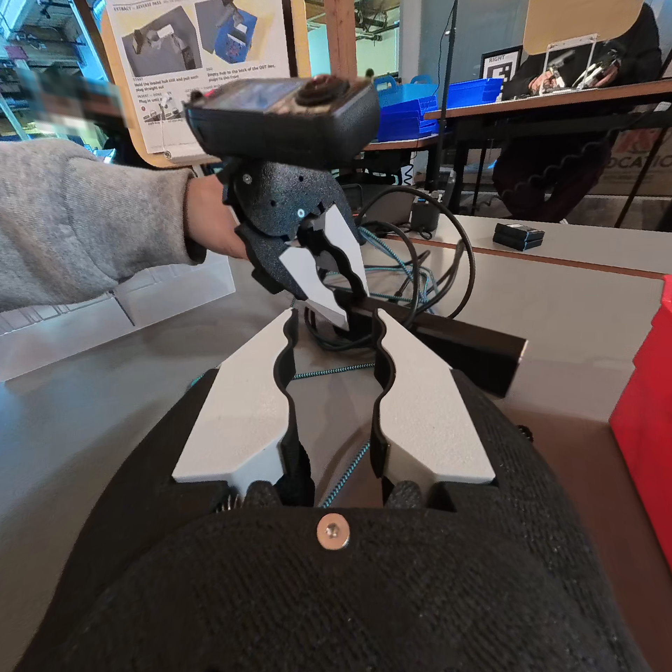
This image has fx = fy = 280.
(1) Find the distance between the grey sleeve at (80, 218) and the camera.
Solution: 18.8 centimetres
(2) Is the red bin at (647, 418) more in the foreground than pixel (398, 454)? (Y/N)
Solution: N
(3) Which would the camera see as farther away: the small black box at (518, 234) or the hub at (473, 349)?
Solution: the small black box
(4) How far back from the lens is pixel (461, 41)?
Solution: 283.7 centimetres
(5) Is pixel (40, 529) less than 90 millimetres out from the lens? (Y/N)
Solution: N
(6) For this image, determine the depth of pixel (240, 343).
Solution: 31.2 centimetres
